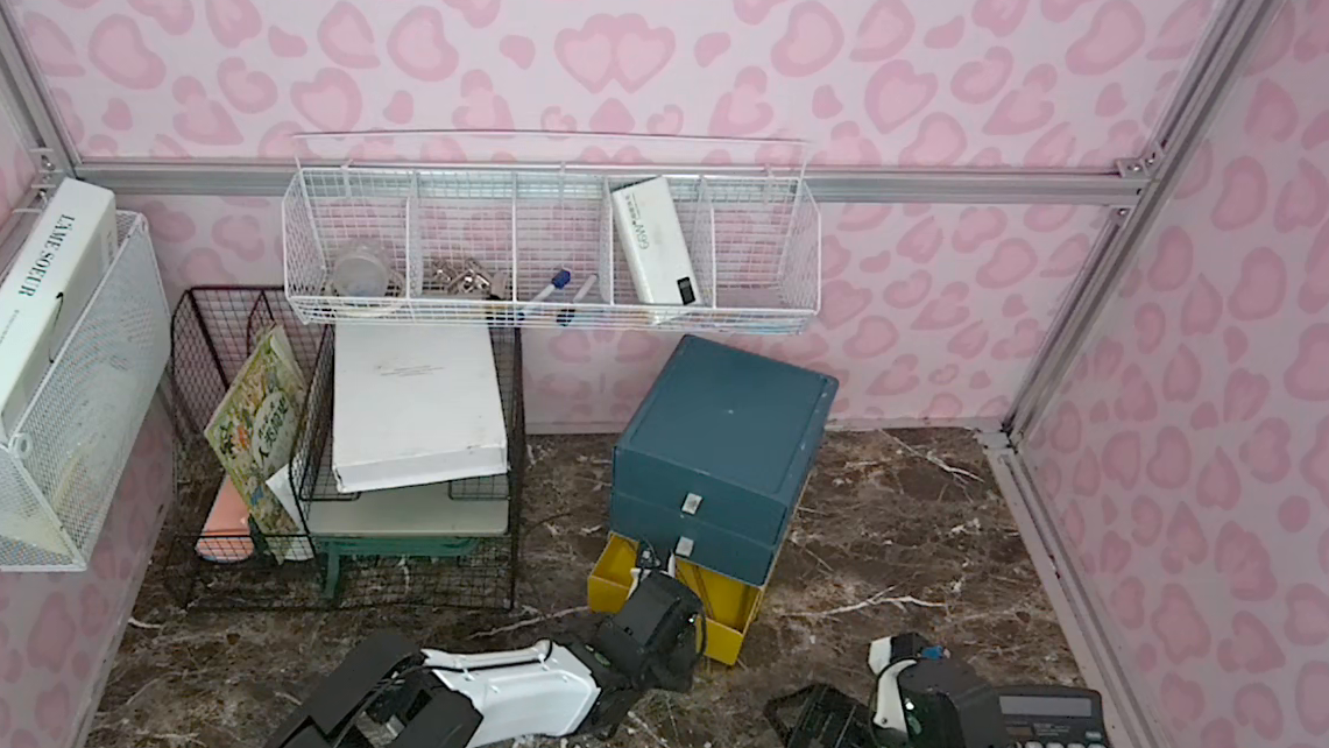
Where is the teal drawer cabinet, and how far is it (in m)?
(730, 437), 0.915 m
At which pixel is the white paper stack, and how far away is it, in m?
(425, 407), 0.911 m
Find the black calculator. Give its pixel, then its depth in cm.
(1068, 729), 91.3 cm
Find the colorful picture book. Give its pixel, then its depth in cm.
(259, 436), 101.0 cm
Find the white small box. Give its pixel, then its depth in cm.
(663, 267), 93.9 cm
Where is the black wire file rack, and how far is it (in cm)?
(332, 464), 86.4 cm
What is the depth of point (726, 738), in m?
0.938
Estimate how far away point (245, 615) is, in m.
1.044
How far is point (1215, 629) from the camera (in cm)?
92.3
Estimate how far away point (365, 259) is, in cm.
96.5
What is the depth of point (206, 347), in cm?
111.0
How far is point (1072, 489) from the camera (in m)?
1.168
